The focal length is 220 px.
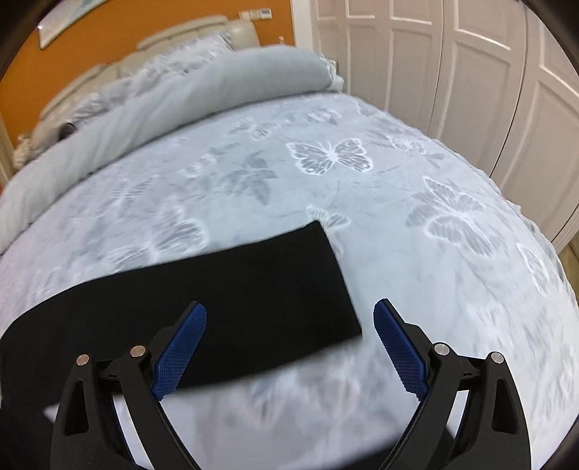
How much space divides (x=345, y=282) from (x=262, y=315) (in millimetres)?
77

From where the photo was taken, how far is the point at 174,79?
0.444m

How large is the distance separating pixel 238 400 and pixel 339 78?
0.728 m

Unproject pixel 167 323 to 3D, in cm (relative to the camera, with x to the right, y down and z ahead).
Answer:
(-11.1, 7.2, 17.2)

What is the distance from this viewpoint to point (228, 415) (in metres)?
0.129

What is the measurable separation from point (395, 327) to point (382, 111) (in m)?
0.520

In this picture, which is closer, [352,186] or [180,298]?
[180,298]

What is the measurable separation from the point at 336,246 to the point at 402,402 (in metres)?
0.156

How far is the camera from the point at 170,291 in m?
0.191

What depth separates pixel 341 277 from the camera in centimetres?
18.4

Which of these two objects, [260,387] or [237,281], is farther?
[237,281]

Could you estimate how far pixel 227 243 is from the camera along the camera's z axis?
0.762 feet

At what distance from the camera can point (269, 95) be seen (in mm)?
506

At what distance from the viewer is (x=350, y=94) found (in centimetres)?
132.4

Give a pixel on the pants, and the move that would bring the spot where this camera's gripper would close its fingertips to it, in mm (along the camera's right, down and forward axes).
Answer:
(253, 300), offset (-32, 11, 53)

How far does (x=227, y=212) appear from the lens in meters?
0.261

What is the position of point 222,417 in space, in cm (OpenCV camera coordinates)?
(-5.3, 13.4, 12.8)

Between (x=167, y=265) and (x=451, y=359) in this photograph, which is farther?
(x=167, y=265)
